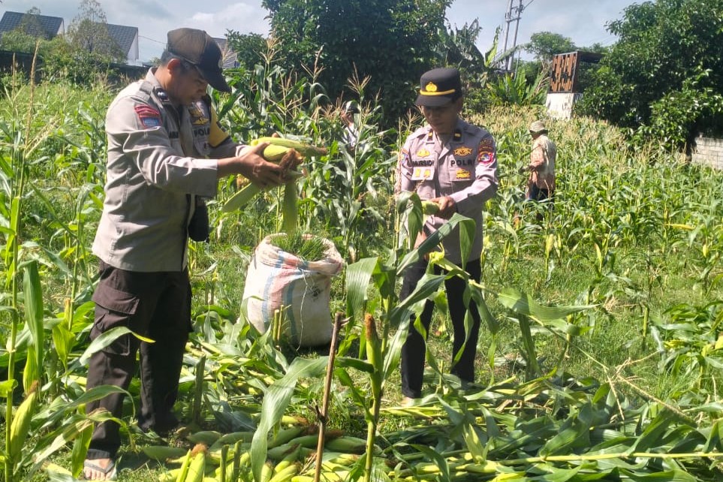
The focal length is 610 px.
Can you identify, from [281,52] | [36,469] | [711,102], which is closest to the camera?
[36,469]

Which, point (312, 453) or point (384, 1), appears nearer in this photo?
point (312, 453)

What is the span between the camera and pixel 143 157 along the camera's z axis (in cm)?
243

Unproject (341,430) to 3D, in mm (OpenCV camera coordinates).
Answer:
(-98, 921, 2951)

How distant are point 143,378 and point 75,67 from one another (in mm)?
20294

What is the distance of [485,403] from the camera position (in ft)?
10.3

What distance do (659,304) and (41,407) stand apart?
5.15 m

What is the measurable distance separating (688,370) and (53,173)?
24.2ft

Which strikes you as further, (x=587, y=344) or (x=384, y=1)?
(x=384, y=1)

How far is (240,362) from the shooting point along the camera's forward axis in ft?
10.9

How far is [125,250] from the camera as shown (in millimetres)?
2619

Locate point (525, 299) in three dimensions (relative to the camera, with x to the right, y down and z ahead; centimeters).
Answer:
(58, 21, 213)

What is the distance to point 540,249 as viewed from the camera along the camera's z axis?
7.42 metres

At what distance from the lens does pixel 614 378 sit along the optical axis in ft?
8.54

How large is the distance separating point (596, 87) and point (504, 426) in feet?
59.7

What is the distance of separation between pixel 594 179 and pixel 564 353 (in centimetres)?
654

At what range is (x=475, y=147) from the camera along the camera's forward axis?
3.37m

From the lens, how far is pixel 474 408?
292 cm

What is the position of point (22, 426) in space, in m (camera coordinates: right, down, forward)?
(-1.10, 0.60, 1.97)

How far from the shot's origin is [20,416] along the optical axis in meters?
1.95

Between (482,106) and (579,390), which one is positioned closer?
(579,390)

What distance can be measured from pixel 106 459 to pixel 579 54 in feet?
96.8

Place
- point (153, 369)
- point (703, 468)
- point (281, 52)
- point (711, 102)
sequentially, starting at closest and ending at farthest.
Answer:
point (703, 468) < point (153, 369) < point (281, 52) < point (711, 102)
